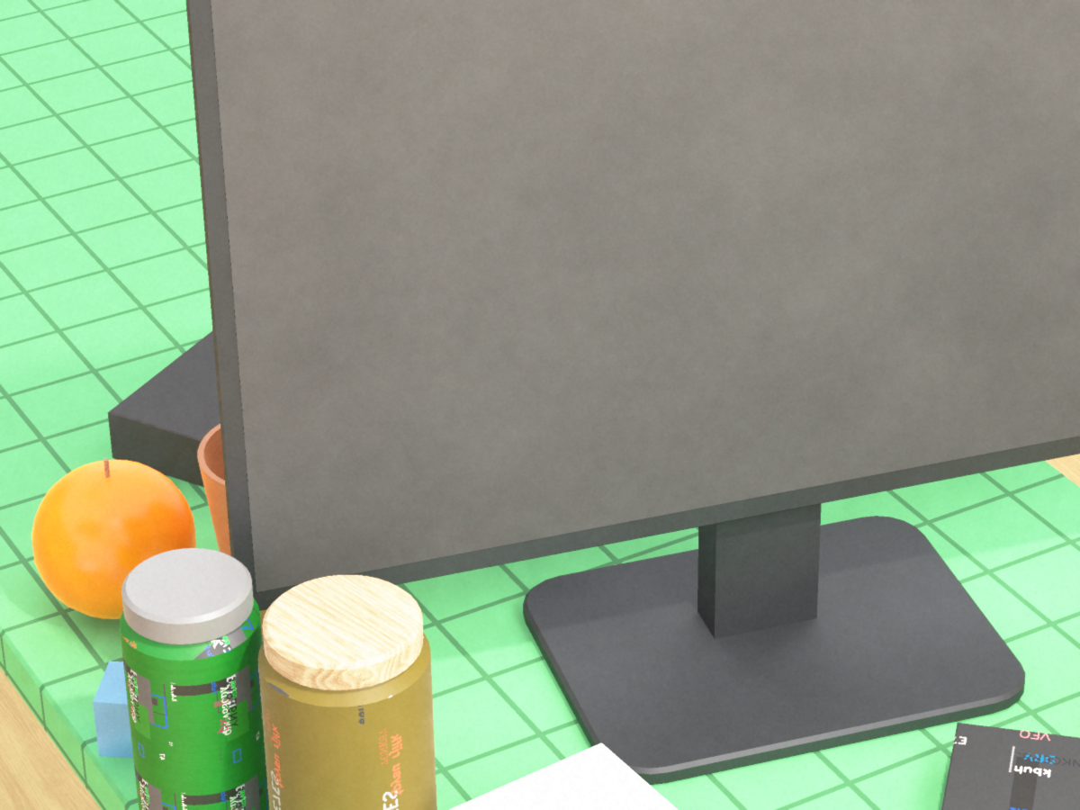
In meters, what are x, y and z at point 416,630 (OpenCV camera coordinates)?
(-0.054, 0.099, 1.373)

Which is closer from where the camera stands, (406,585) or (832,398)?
(832,398)

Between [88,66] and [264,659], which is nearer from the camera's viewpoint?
[264,659]

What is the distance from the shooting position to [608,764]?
1.439m

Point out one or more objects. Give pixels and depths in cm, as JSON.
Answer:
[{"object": "jar", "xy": [193, 682], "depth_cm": 139.6}]

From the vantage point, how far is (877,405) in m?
1.510

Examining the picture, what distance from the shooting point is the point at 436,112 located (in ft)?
4.446

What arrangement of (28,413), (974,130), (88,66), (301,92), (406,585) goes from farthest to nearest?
(88,66) > (28,413) > (406,585) > (974,130) > (301,92)

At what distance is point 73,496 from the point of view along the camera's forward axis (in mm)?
1571

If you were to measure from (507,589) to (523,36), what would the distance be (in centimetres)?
37.4

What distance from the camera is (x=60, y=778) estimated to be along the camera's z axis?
2.660 metres

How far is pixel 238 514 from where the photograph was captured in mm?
1430

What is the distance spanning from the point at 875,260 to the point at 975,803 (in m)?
0.256

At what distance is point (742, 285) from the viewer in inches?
57.09

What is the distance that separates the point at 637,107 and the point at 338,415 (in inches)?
7.65

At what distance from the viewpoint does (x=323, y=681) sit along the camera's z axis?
4.448 feet

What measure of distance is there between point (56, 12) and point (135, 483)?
0.749 metres

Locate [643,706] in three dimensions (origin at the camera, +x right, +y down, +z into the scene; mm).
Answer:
(50, 146, 1520)
